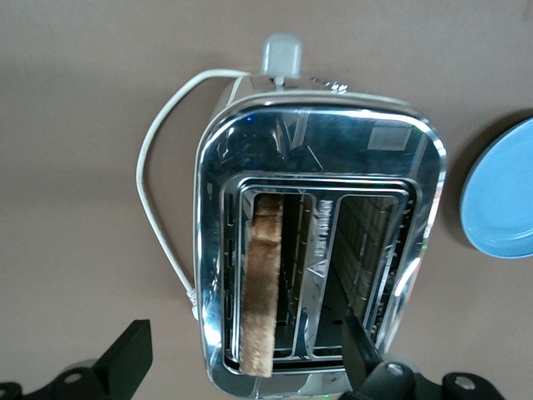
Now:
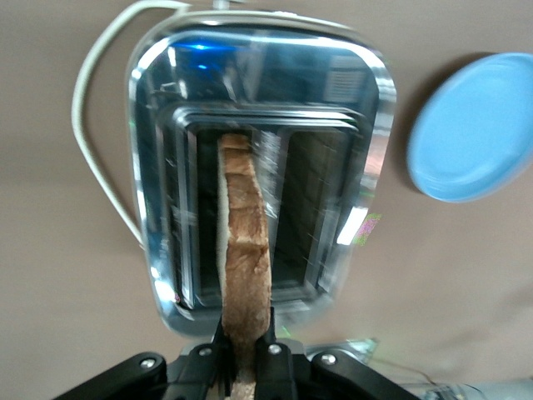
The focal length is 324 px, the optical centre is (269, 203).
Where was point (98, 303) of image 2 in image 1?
hidden
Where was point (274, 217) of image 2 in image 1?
[322, 275]
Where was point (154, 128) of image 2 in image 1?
[218, 194]
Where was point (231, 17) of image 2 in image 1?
[292, 98]
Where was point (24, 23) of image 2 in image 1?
[108, 95]
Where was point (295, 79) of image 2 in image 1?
[349, 150]
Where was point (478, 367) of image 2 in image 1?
out of view
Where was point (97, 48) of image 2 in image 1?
[163, 113]
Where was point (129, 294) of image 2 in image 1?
[172, 338]
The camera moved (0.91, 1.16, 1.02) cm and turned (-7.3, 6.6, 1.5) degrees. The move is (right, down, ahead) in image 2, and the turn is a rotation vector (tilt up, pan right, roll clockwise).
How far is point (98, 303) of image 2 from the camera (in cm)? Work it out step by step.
Same point in image 1: hidden, so can't triangulate
Depth by eye ≈ 46.5 cm
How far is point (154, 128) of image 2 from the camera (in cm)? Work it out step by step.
Same point in image 1: (218, 194)
Lens distortion: small
Without the rotation = (218, 194) rotated by (7.3, -6.6, -1.5) degrees = (177, 153)
Parallax in y = 153 − 128 = 25 px
Pixels from centre = 153 − 203 = -50 px
Depth = (focal length × move down − pixels from centre × move ahead) / parallax = (324 × 1.16 − (-50) × 1.02) / 25 = (375.84 − (-51)) / 25 = 426.84 / 25 = 17.1 cm
